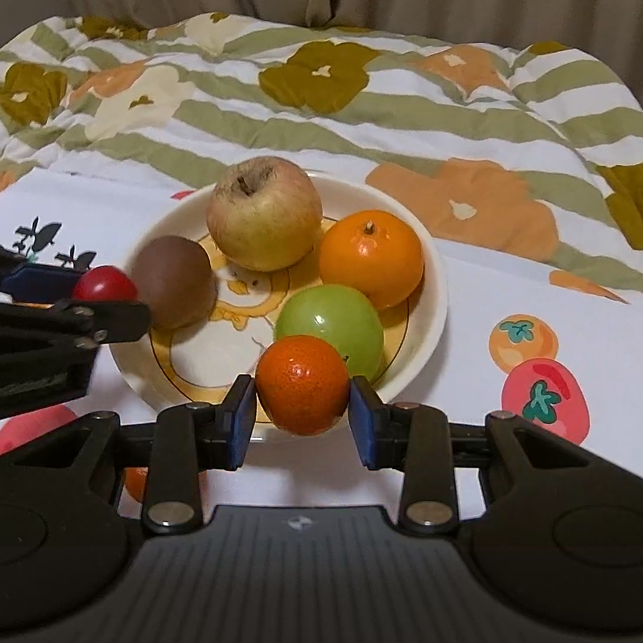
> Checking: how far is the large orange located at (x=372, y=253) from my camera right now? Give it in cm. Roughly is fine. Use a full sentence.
The distance between the lens and the large orange located at (x=372, y=253) is 24 cm.
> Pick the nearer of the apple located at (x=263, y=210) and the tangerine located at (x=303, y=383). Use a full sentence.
Weighing the apple located at (x=263, y=210) against the tangerine located at (x=303, y=383) for camera distance, the nearer is the tangerine.
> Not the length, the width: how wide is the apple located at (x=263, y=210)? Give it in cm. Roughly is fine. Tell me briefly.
The apple located at (x=263, y=210) measures 7 cm across.
